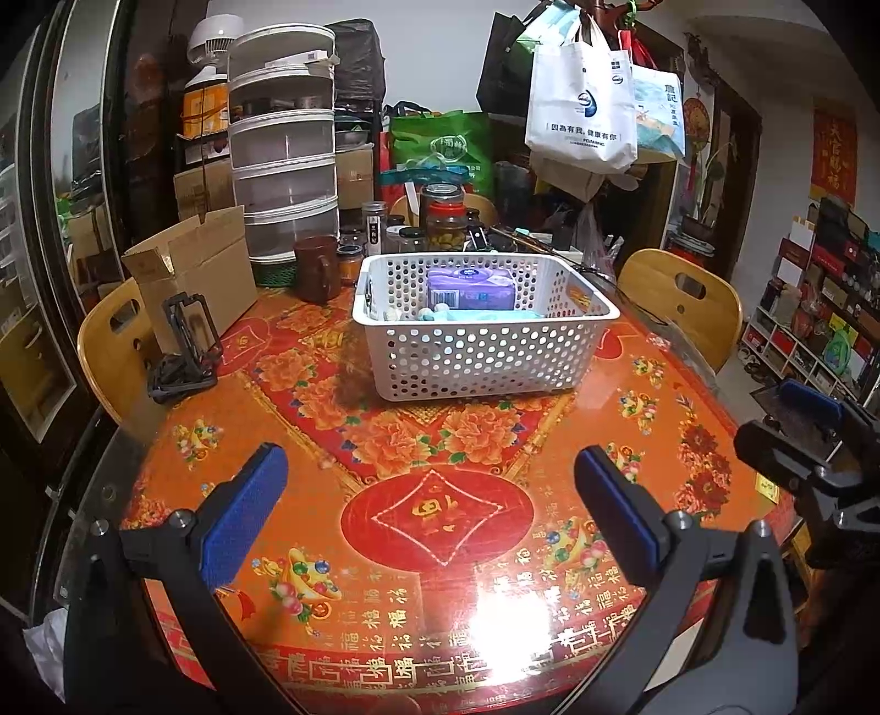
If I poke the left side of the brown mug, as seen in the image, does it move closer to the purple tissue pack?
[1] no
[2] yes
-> [2] yes
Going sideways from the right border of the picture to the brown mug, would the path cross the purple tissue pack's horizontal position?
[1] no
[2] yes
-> [2] yes
